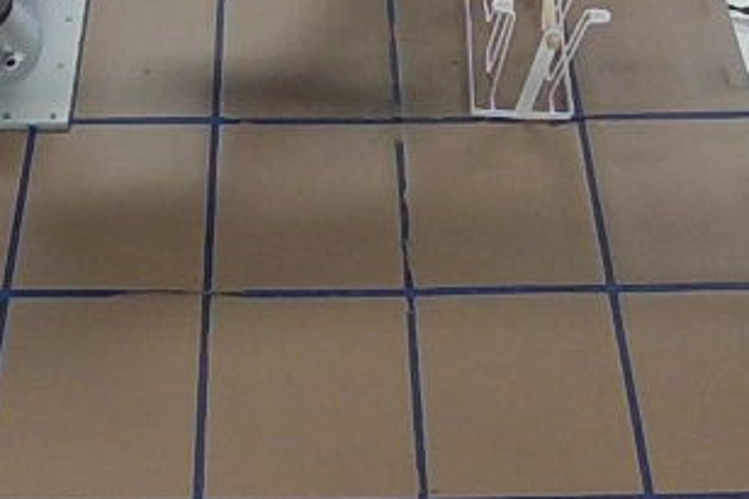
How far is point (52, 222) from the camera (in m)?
1.11
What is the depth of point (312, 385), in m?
1.00
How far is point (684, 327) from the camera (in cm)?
103.3
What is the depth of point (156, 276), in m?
1.07
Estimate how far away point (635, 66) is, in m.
1.22
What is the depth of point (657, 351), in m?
1.02
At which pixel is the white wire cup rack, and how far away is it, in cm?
(521, 42), 122.8 cm
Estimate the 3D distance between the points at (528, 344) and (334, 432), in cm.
24.4
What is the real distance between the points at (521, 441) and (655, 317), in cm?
22.1
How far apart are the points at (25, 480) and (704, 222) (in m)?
0.84
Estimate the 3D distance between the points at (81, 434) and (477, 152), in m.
0.59
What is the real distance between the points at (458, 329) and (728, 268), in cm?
33.4
